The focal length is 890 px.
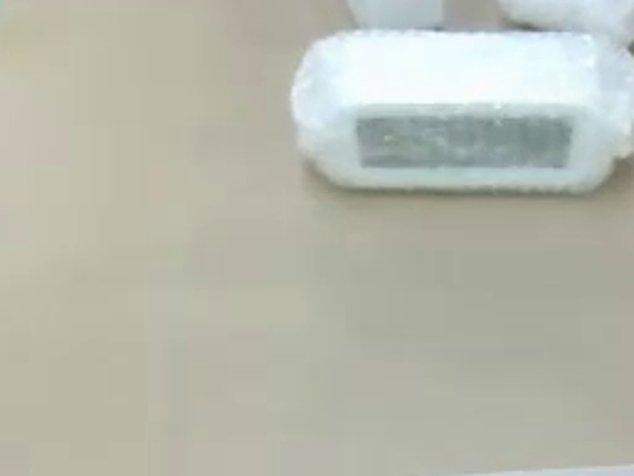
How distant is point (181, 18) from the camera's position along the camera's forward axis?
598 mm

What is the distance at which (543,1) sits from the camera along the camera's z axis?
512mm

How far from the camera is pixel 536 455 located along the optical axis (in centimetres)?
39.9

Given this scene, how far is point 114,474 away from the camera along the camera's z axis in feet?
1.380

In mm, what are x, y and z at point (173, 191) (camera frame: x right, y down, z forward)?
(-82, -28, 513)

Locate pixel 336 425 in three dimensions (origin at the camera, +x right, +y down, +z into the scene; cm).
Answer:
(0.9, 8.9, 42.1)

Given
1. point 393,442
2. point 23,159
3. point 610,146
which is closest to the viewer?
point 393,442

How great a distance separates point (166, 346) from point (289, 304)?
67mm

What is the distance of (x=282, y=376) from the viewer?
0.439 metres

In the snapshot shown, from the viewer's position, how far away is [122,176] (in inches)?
20.66

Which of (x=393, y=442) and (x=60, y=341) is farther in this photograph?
(x=60, y=341)

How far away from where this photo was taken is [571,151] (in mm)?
448

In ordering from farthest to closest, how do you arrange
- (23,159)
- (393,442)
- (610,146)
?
1. (23,159)
2. (610,146)
3. (393,442)

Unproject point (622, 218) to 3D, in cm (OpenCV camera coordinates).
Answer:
(16.4, -1.3, 46.6)

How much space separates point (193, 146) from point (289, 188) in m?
0.070

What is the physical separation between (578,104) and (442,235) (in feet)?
0.336

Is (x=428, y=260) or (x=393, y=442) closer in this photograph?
(x=393, y=442)

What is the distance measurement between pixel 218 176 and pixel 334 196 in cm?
7.0

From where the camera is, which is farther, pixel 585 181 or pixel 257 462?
pixel 585 181

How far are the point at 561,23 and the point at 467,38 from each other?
10.6 centimetres

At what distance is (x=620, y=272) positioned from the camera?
448mm

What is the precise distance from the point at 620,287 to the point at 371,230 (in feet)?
0.442

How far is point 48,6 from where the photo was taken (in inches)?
24.78
